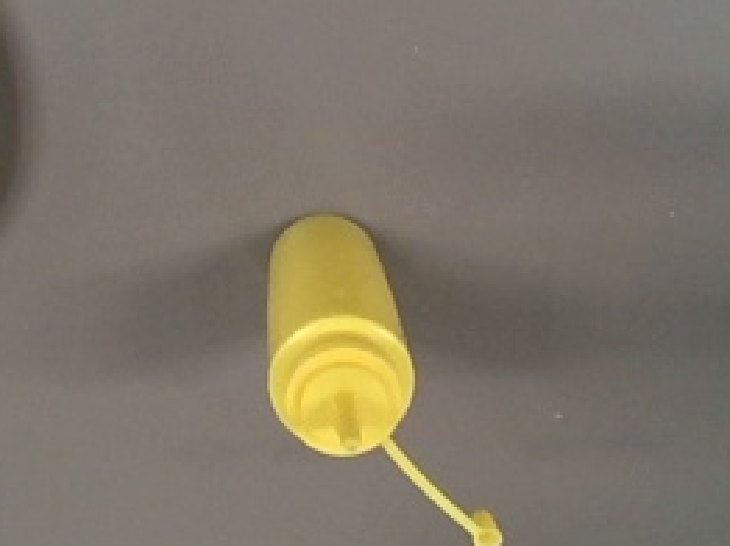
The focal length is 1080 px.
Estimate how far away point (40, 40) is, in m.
0.46
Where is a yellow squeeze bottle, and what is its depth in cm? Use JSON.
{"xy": [341, 363], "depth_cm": 34.0}
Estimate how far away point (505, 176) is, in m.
0.47
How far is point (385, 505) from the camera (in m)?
0.52
